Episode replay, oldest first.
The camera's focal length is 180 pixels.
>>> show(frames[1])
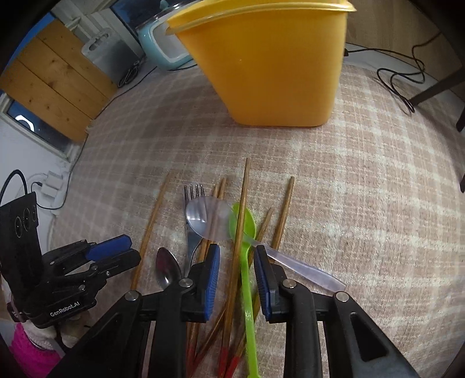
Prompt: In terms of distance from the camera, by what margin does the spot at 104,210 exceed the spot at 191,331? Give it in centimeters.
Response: That's about 9.4 cm.

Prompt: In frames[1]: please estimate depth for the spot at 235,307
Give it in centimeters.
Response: Estimated at 13.9 cm.

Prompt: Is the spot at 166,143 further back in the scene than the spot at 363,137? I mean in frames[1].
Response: yep

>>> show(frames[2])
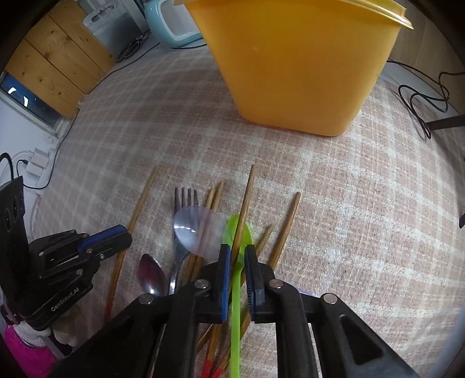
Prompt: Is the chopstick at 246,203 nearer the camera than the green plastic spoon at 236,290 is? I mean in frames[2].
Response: nope

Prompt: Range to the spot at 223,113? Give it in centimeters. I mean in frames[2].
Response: Its depth is about 17.8 cm.

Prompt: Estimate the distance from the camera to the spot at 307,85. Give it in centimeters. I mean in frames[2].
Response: It's roughly 9.3 cm from the lens.

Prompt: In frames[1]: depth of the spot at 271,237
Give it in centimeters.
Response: About 14.9 cm from the camera.

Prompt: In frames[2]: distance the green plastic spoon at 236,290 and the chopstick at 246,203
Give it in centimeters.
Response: My estimate is 6.9 cm.

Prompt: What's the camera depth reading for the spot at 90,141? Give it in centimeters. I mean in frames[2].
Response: Somewhere near 23.3 cm.

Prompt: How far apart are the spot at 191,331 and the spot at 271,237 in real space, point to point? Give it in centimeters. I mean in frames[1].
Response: ~12.2 cm

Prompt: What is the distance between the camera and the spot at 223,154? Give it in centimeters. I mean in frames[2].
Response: Its depth is about 16.5 cm.

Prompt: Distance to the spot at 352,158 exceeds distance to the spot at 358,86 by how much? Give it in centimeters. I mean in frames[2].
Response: That's about 6.2 cm.

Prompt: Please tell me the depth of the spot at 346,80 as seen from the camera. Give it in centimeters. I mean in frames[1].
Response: It's 17.3 cm away.

